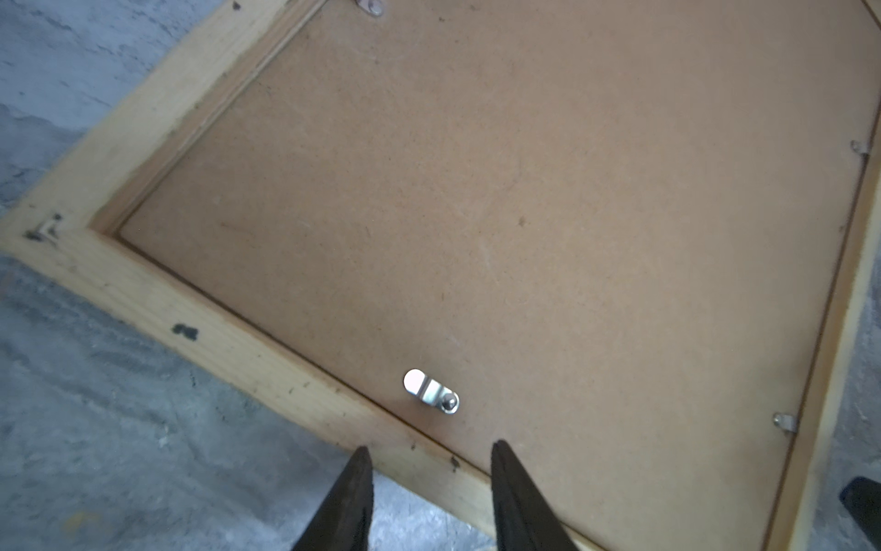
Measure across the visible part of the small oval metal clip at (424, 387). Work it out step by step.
Real size ≈ 2.3 cm
Edges: (404, 375), (457, 409)
Apparent size = √((457 − 404)² + (409 − 375)²) = 63 px
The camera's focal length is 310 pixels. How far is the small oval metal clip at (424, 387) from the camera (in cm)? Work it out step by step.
Depth = focal length × real size ÷ apparent size = 310 × 2.3 ÷ 63 = 11.3 cm
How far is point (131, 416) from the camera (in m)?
0.097
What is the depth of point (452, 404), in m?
0.116
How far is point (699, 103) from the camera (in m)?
0.172
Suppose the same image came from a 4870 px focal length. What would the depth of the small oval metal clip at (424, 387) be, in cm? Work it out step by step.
Depth = focal length × real size ÷ apparent size = 4870 × 2.3 ÷ 63 = 177.8 cm
